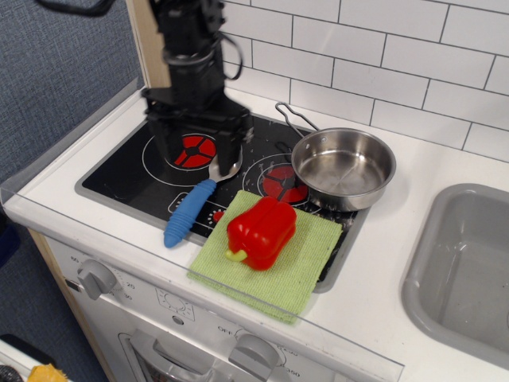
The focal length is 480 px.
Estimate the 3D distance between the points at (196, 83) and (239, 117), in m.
0.043
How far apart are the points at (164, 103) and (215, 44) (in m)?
0.066
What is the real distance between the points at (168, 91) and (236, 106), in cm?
6.6
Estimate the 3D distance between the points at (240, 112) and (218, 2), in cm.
8.4
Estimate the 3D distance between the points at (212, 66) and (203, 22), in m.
0.041
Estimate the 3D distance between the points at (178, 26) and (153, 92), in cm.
8.1
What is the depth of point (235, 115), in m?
0.390
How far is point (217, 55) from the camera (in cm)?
39.5
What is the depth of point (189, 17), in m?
0.345
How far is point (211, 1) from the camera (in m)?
0.354
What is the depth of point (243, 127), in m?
0.400
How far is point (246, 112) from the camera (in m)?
0.391
